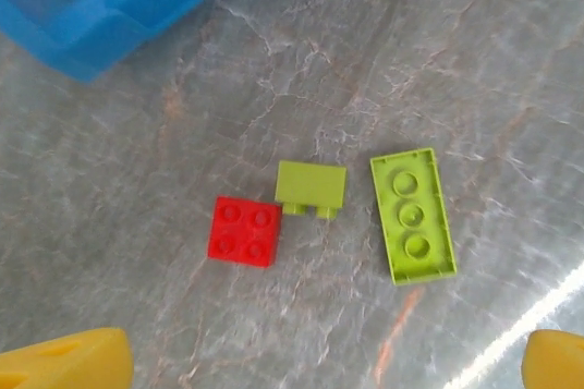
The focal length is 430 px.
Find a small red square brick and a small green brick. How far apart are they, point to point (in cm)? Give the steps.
Small red square brick: pixel (244, 232), depth ≈ 21.2 cm
Small green brick: pixel (406, 179), depth ≈ 21.5 cm
Offset across the image ≈ 8.5 cm
Depth offset = 21.5 - 21.2 = 0.3 cm
Straight-line distance = √(offset across the image² + depth offset²) = √(8.5² + 0.3²) = 8.5 cm
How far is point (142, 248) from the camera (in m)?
0.236
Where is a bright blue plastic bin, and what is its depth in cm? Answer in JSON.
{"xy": [80, 21], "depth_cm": 18.5}
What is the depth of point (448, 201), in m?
0.224
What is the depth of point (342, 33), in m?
0.233
